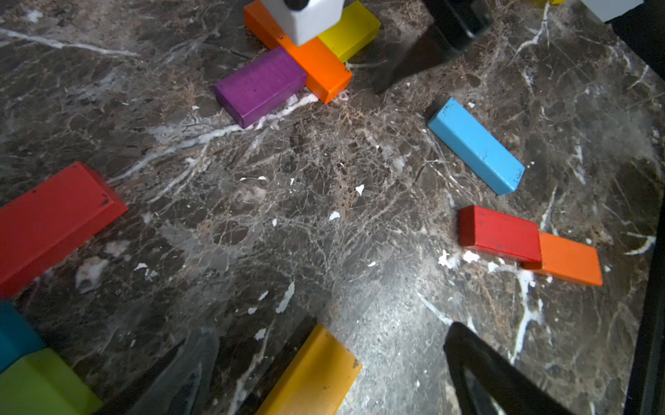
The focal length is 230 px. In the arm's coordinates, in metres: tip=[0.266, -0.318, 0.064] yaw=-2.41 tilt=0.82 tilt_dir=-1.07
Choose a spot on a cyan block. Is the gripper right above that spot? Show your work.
Cyan block: pixel (475, 147)
Spot straight below the gripper: (307, 317)
Offset right in the image ≈ 0.135 m
Offset up in the image ≈ 0.117 m
Image right, in the arm's axes = (cos(yaw), sin(yaw)) = (cos(-2.41), sin(-2.41)) = (-0.744, -0.668)
Image up, in the arm's axes = (-sin(yaw), cos(yaw)) = (0.668, -0.744)
Move = offset right × image right + offset up × image up = 0.135 × (-0.744, -0.668) + 0.117 × (0.668, -0.744) = (-0.022, -0.177) m
Target = tip + move = (0.266, -0.318) + (-0.022, -0.177) = (0.244, -0.495) m
Length of the move = √((-0.022)² + (-0.177)²) = 0.178 m
Lined up (within 0.02 m)? 0.178 ≥ 0.02, so no
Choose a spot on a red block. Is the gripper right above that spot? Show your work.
Red block: pixel (497, 234)
Spot straight below the gripper: (307, 317)
Offset right in the image ≈ 0.140 m
Offset up in the image ≈ 0.050 m
Image right, in the arm's axes = (cos(yaw), sin(yaw)) = (cos(-2.41), sin(-2.41)) = (-0.744, -0.668)
Image up, in the arm's axes = (-sin(yaw), cos(yaw)) = (0.668, -0.744)
Move = offset right × image right + offset up × image up = 0.140 × (-0.744, -0.668) + 0.050 × (0.668, -0.744) = (-0.071, -0.131) m
Target = tip + move = (0.266, -0.318) + (-0.071, -0.131) = (0.195, -0.449) m
Length of the move = √((-0.071)² + (-0.131)²) = 0.149 m
Lined up (within 0.02 m)? 0.149 ≥ 0.02, so no
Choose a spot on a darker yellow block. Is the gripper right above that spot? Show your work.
Darker yellow block: pixel (312, 374)
Spot straight below the gripper: (307, 317)
Offset right in the image ≈ 0.001 m
Offset up in the image ≈ -0.024 m
Image right, in the arm's axes = (cos(yaw), sin(yaw)) = (cos(-2.41), sin(-2.41)) = (-0.744, -0.668)
Image up, in the arm's axes = (-sin(yaw), cos(yaw)) = (0.668, -0.744)
Move = offset right × image right + offset up × image up = 0.001 × (-0.744, -0.668) + (-0.024) × (0.668, -0.744) = (-0.017, 0.017) m
Target = tip + move = (0.266, -0.318) + (-0.017, 0.017) = (0.249, -0.301) m
Length of the move = √((-0.017)² + 0.017²) = 0.024 m
Lined up (within 0.02 m)? 0.024 ≥ 0.02, so no
